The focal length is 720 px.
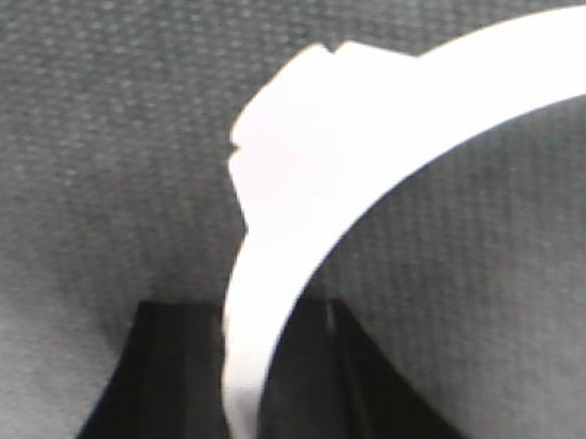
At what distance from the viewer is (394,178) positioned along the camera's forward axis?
0.093 m

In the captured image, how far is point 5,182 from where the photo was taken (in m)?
0.109

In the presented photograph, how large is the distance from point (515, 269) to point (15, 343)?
8.4 centimetres

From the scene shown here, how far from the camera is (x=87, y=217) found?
11.2 cm

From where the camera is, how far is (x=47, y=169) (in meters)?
0.108

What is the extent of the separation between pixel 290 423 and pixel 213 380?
1.2cm

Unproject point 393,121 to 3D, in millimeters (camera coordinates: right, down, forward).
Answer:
(13, -12, 91)

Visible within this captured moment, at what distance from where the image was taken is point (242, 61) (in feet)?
0.333

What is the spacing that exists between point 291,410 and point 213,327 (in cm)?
2.1

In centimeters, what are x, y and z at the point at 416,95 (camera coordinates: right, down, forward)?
(1.6, -1.6, 9.1)

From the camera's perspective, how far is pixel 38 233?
0.113 metres

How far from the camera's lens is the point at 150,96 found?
103mm

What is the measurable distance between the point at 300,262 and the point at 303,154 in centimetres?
1.5

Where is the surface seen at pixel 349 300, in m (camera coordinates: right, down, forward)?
(0.009, 0.013, 0.122)

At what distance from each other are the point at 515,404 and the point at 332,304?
0.040m

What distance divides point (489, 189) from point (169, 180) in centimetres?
4.9

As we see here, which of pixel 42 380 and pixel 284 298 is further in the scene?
pixel 42 380

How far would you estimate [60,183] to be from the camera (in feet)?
0.357

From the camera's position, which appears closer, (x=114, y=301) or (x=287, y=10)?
(x=287, y=10)

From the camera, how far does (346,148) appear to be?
94 millimetres
